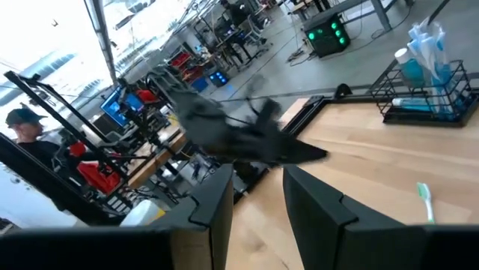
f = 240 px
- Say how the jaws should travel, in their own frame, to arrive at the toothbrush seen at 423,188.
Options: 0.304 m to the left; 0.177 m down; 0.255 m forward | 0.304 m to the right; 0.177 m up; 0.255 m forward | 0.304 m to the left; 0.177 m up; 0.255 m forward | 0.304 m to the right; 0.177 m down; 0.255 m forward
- 0.304 m to the right; 0.177 m down; 0.255 m forward
